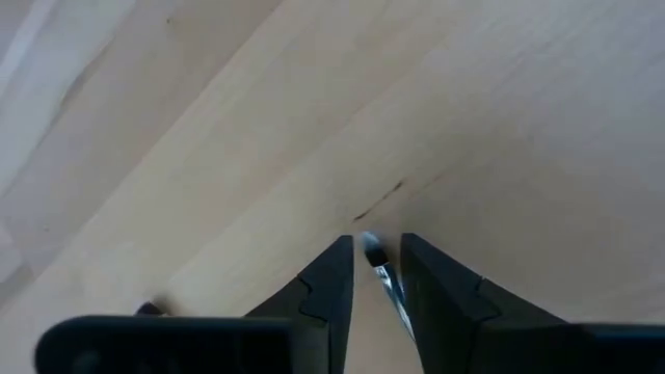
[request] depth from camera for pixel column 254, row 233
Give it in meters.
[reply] 0.130 meters.
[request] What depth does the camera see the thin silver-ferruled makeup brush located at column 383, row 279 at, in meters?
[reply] 0.113 meters.
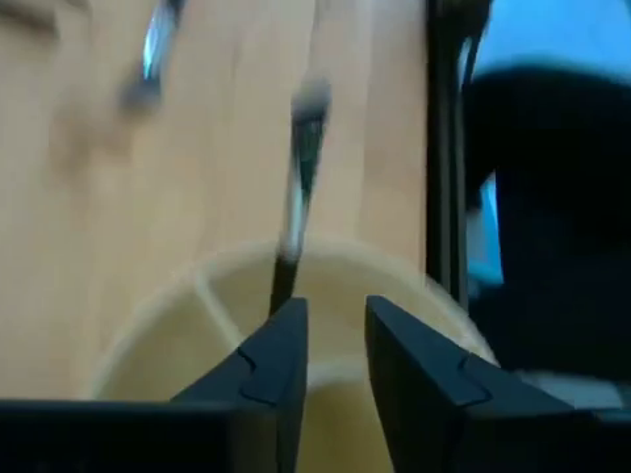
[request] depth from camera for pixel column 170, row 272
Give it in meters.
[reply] 0.223 meters.
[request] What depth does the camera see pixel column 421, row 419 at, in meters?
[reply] 0.068 meters.
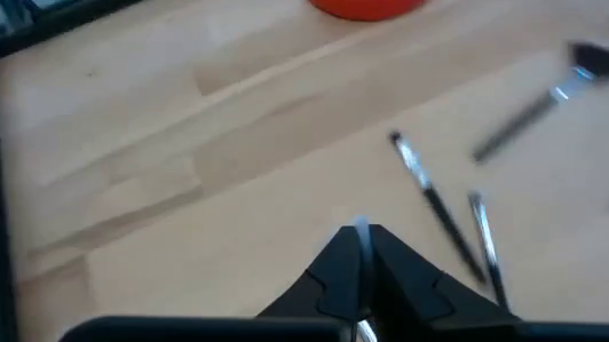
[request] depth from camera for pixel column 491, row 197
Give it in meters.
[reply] 0.279 meters.
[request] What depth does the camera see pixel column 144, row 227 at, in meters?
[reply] 0.308 meters.
